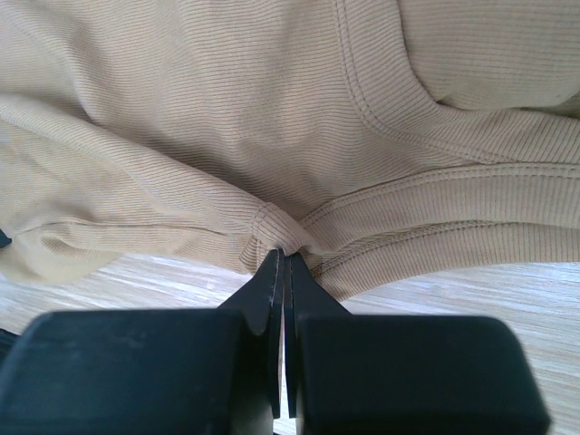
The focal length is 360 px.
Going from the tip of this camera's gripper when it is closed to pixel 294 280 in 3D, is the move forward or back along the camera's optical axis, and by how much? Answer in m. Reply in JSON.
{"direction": "back", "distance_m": 0.043}

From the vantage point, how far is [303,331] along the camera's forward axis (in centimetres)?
4.0

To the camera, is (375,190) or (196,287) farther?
(196,287)

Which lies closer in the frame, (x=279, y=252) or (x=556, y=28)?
(x=556, y=28)

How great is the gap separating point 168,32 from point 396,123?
4.32 inches

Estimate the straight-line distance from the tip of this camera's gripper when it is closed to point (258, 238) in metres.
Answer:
0.018

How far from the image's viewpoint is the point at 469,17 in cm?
10.4

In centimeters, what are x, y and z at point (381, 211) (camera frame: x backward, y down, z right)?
(-15.4, -0.2, 3.9)

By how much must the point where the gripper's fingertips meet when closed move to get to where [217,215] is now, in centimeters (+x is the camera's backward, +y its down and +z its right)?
(-2.1, -1.9, -3.2)

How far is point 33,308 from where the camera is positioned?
1.106 ft

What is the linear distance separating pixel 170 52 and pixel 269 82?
0.054 meters

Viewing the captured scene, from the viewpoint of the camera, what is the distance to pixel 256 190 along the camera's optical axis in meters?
0.174

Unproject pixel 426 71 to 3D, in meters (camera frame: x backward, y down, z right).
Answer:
(-0.117, -0.048, 0.045)

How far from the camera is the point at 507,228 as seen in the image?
0.448 ft

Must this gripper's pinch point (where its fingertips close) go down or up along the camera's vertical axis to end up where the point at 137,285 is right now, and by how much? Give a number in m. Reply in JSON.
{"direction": "down", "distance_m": 0.032}

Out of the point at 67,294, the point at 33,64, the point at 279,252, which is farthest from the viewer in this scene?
the point at 67,294

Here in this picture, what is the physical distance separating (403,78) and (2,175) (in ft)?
0.959

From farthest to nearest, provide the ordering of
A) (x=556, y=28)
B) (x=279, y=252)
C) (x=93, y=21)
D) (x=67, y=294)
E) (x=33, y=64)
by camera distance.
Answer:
(x=67, y=294), (x=33, y=64), (x=93, y=21), (x=279, y=252), (x=556, y=28)

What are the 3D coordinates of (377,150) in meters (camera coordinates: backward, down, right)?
(-0.144, -0.027, 0.035)

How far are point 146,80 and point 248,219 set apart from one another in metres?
0.090

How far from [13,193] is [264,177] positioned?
0.717 feet

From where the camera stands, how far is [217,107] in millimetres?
156

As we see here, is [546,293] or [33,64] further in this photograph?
[33,64]

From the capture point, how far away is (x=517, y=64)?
10.4 cm

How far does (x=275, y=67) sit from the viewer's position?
141mm

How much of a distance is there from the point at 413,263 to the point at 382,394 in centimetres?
13.4

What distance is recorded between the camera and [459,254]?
0.148 meters
